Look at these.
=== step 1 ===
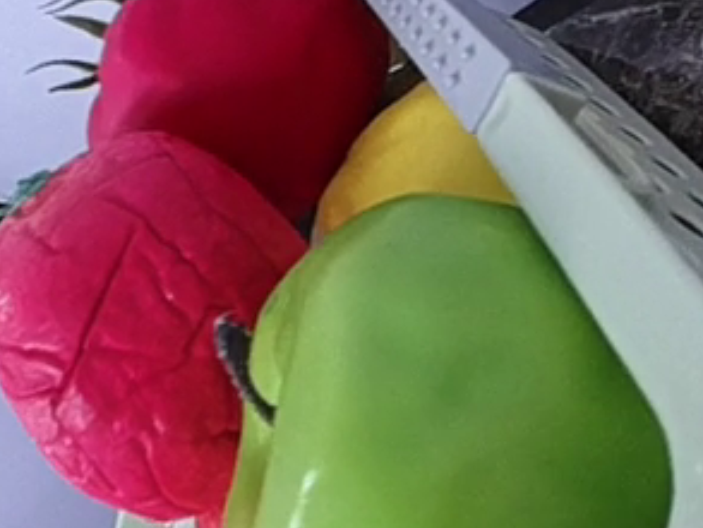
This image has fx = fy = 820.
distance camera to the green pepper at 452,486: 78 millimetres
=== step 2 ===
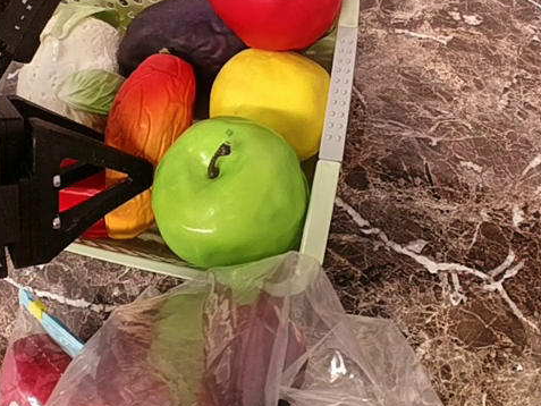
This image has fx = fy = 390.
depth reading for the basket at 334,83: 186 millimetres
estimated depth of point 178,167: 173 millimetres
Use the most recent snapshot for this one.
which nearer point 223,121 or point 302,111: Point 223,121
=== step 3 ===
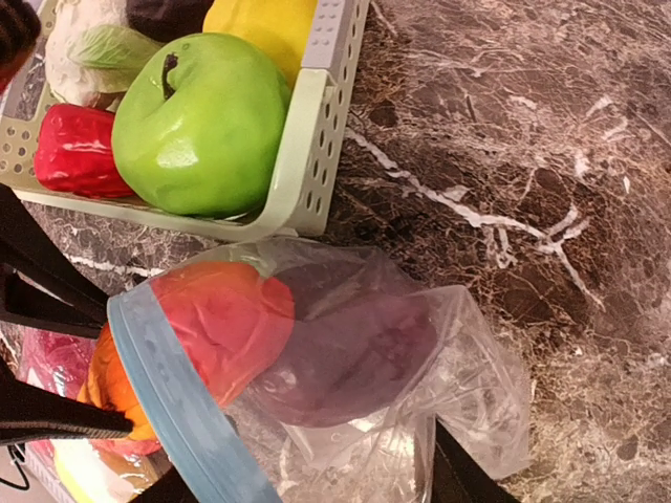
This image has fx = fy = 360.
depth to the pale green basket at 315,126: 114 millimetres
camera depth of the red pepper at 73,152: 183 millimetres
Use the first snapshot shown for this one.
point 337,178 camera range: 160 millimetres
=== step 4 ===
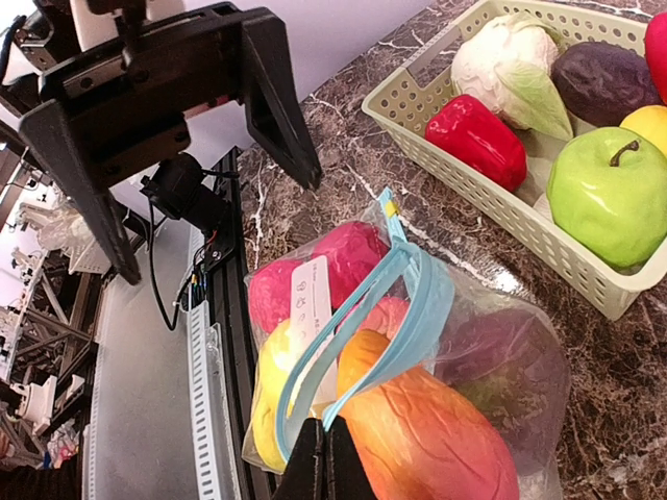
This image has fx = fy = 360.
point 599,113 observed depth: 203 millimetres
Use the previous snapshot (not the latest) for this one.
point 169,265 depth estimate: 230 millimetres
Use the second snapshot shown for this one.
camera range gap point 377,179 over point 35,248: 102 millimetres
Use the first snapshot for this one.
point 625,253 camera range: 77 millimetres
